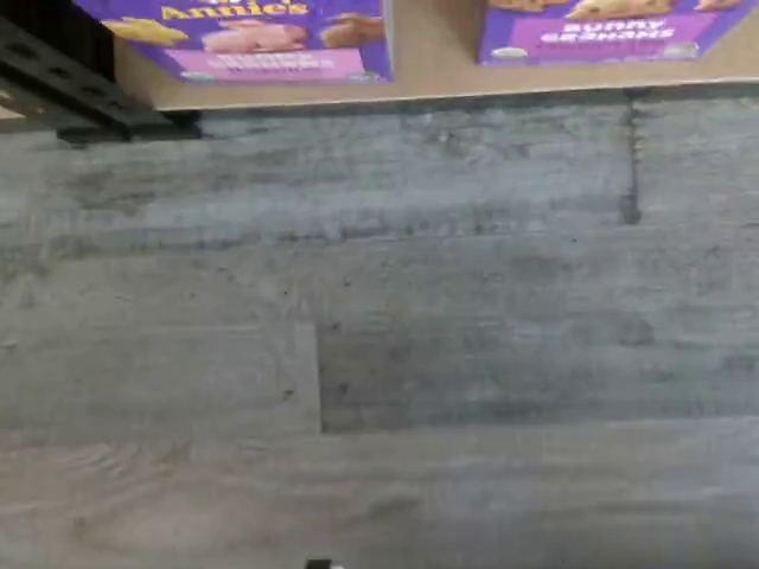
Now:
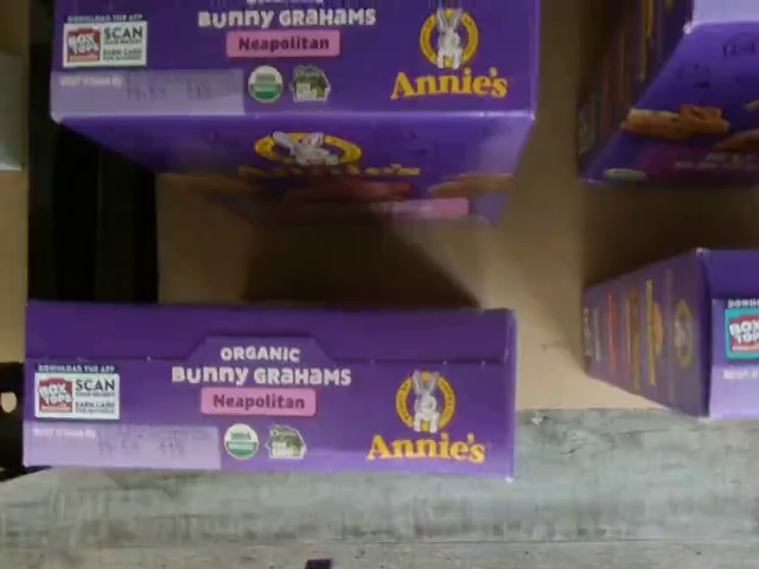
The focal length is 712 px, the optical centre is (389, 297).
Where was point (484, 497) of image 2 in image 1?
[399, 204]
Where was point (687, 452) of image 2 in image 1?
[565, 159]
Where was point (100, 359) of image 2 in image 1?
out of view
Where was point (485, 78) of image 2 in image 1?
out of view
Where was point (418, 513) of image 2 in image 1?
[343, 220]
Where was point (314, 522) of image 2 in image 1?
[256, 231]
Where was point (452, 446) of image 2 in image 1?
out of view
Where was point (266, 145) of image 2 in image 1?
out of view
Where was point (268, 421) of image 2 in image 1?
out of view
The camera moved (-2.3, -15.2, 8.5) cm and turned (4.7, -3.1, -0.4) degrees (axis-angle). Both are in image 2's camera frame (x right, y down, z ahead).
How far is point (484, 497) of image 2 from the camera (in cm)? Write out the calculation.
Same point in image 1: (399, 204)
Lens distortion: small
Without the rotation = (399, 204) rotated by (-4.7, 3.1, 0.4) degrees = (438, 263)
Disparity in y = 263 − 497 = -234 px
Pixels from centre = 263 − 297 = -34 px
Depth = (focal length × move down − pixels from centre × move ahead) ÷ disparity = (712 × (-15.2) − (-34) × 8.5) ÷ (-234) = (-10822.4 − (-289)) ÷ (-234) = -10533.4 ÷ (-234) = 45.0 cm
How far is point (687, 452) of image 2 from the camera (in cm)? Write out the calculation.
Same point in image 1: (565, 159)
Lens distortion: small
Without the rotation = (565, 159) rotated by (-4.7, 3.1, 0.4) degrees = (605, 219)
Disparity in y = 219 − 452 = -233 px
Pixels from centre = 219 − 297 = -78 px
Depth = (focal length × move down − pixels from centre × move ahead) ÷ disparity = (712 × (-15.2) − (-78) × 8.5) ÷ (-233) = (-10822.4 − (-663)) ÷ (-233) = -10159.4 ÷ (-233) = 43.6 cm
